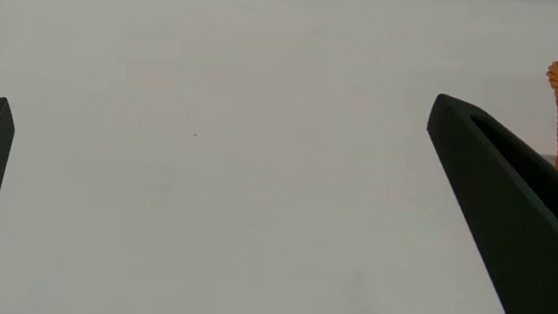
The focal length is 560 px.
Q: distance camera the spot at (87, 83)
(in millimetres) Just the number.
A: 465
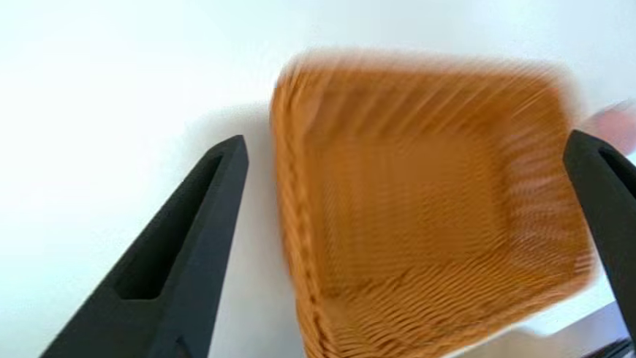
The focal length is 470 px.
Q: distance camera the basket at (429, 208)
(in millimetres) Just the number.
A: 412
